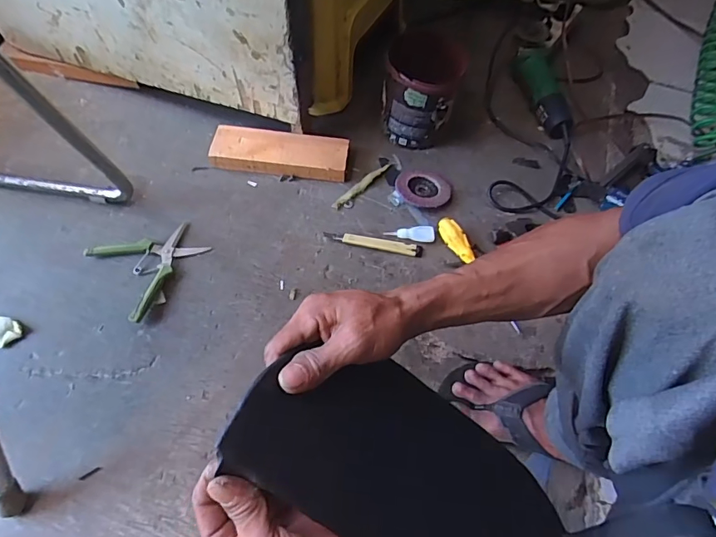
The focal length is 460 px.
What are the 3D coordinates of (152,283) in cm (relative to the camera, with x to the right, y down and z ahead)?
(-30.1, 2.1, 68.2)

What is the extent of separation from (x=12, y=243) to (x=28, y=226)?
0.118 ft

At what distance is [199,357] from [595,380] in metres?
0.507

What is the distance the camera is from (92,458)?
584 mm

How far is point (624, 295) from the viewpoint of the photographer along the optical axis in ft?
0.960

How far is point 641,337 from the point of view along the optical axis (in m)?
0.300

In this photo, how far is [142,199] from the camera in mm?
780

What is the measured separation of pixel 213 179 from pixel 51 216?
0.263 m

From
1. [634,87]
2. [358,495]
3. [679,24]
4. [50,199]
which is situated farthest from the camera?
[679,24]

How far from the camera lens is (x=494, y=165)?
0.879 metres

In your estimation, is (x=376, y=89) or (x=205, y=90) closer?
(x=205, y=90)

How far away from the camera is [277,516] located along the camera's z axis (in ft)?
1.088

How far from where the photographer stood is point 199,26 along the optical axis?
702 mm

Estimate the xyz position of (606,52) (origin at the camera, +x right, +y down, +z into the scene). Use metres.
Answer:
(0.591, -0.513, 1.102)

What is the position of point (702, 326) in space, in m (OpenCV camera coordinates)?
(0.189, 0.032, 0.255)

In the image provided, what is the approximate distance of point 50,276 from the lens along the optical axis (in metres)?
0.703

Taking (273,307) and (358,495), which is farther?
(273,307)

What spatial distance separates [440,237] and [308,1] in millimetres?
407

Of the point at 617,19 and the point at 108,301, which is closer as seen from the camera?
the point at 108,301

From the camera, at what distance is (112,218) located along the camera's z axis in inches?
29.73

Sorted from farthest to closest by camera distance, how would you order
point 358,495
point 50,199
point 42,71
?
point 42,71 > point 50,199 > point 358,495

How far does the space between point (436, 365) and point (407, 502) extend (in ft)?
1.057

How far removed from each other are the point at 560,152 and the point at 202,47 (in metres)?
0.670
